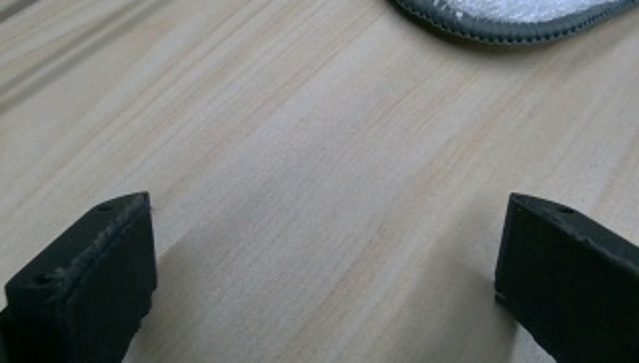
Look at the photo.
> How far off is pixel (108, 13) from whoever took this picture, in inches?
5.7 inches.
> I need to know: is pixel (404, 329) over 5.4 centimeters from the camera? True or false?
True.
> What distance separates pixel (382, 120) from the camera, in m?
0.129 meters.
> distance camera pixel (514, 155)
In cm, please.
12.6 centimeters.
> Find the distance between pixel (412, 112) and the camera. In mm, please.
131 millimeters.
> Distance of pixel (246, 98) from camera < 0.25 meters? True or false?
True.
